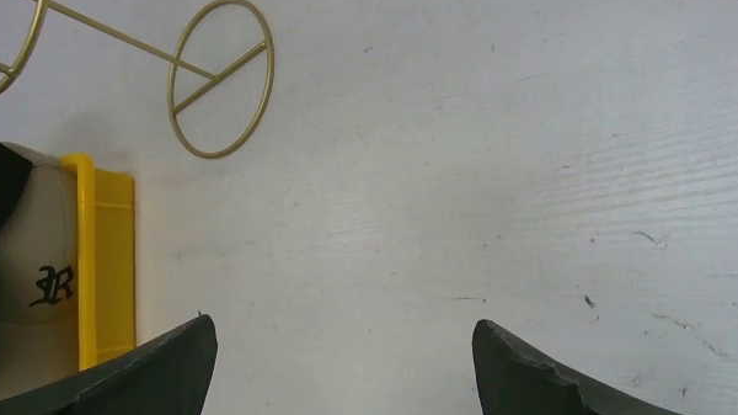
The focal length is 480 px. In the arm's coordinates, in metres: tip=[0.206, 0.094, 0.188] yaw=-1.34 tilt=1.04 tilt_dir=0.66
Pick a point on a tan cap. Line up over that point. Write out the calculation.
Tan cap: at (37, 282)
Spot straight below the gripper: (516, 309)
Error right in the image ≈ -0.414 m
Error up in the image ≈ 0.012 m
Image right, in the arm's axes = (cos(yaw), sin(yaw)) = (cos(-1.34), sin(-1.34)) = (0.229, -0.973)
Image up, in the arm's axes = (-sin(yaw), cos(yaw)) = (0.973, 0.229)
Move = error right · image right + error up · image up = -0.414 · (0.229, -0.973) + 0.012 · (0.973, 0.229) = (-0.083, 0.406) m
Goal = tip + move = (0.206, 0.094) + (-0.083, 0.406) = (0.123, 0.500) m
Distance to move = √((-0.083)² + 0.406²) = 0.414 m
Lined up before the move (within 0.02 m)? 0.414 ≥ 0.02, so no
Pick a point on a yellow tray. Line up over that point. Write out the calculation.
Yellow tray: at (107, 259)
Spot straight below the gripper: (516, 309)
Error right in the image ≈ -0.406 m
Error up in the image ≈ 0.037 m
Image right, in the arm's axes = (cos(yaw), sin(yaw)) = (cos(-1.34), sin(-1.34)) = (0.229, -0.973)
Image up, in the arm's axes = (-sin(yaw), cos(yaw)) = (0.973, 0.229)
Move = error right · image right + error up · image up = -0.406 · (0.229, -0.973) + 0.037 · (0.973, 0.229) = (-0.057, 0.404) m
Goal = tip + move = (0.206, 0.094) + (-0.057, 0.404) = (0.149, 0.498) m
Distance to move = √((-0.057)² + 0.404²) = 0.408 m
Lined up before the move (within 0.02 m)? 0.408 ≥ 0.02, so no
